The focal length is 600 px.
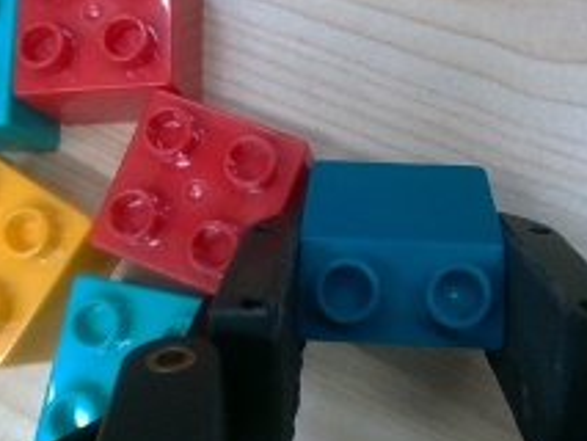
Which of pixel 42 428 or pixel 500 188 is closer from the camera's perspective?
pixel 42 428

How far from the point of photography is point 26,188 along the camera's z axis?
11.4 cm

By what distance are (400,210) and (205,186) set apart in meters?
0.038

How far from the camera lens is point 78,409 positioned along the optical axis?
0.295ft

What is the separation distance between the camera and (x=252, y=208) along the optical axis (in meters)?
0.108

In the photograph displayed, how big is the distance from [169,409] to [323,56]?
0.293ft

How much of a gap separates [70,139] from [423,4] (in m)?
0.082

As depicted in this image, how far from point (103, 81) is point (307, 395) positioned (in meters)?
0.073

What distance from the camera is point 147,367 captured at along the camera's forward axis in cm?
6.9

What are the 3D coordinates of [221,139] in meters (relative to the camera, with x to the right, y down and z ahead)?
(-0.013, -0.015, 0.110)

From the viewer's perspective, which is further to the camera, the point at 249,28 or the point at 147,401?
the point at 249,28

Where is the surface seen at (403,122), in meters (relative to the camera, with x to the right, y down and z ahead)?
(0.023, -0.020, 0.125)

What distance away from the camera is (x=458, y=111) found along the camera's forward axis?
123 millimetres

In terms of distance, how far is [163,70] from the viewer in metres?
0.115

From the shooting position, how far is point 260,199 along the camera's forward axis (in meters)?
0.108

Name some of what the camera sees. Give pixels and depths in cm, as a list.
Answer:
- dark teal block (400, 249): 8.3 cm

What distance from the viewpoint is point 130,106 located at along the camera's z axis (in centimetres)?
12.5

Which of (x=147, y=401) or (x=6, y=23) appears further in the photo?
(x=6, y=23)
